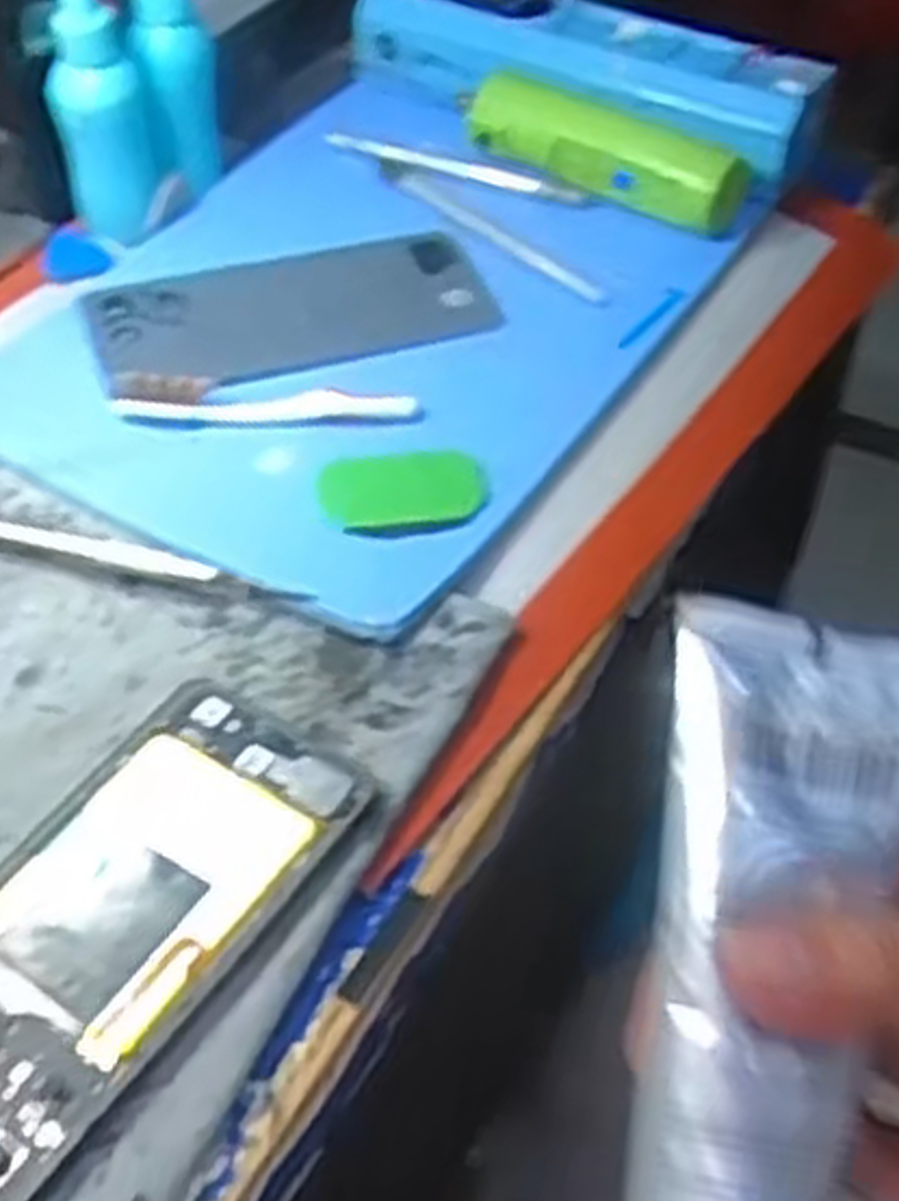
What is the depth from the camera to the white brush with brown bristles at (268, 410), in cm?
53.4
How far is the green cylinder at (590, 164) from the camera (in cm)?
62.4
